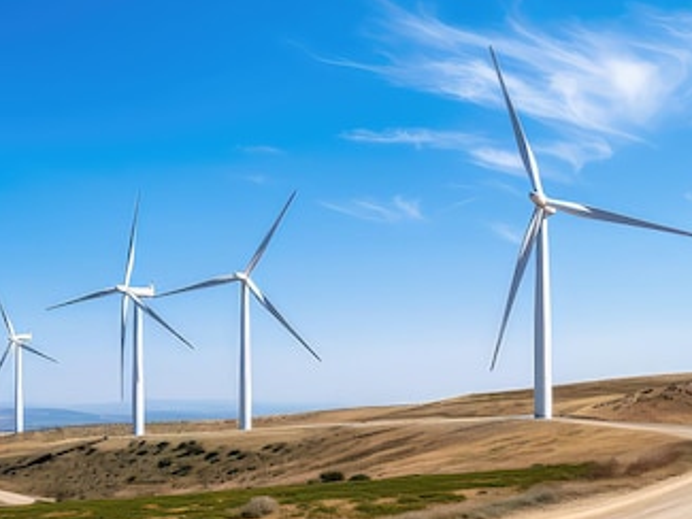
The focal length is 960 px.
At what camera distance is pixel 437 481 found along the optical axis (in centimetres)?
6728

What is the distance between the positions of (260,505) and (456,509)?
12.0 m

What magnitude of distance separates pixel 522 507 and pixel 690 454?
2429 centimetres

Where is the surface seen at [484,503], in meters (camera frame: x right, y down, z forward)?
(7.33, 13.15, 53.02)

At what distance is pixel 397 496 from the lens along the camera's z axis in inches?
2304

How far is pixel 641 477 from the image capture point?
61584 mm

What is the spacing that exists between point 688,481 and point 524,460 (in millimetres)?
21852

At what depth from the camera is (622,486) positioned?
193 ft

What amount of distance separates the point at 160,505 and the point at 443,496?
21.3 metres

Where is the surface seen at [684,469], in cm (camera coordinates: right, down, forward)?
(2144, 1348, 6479)

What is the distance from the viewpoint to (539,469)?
70068mm

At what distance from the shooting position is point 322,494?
63.4 meters

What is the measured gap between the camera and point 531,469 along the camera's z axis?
232ft

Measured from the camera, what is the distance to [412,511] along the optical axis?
51174mm

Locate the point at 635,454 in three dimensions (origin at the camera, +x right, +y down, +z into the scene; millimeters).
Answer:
(20848, 14247, 73243)

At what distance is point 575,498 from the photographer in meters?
54.5
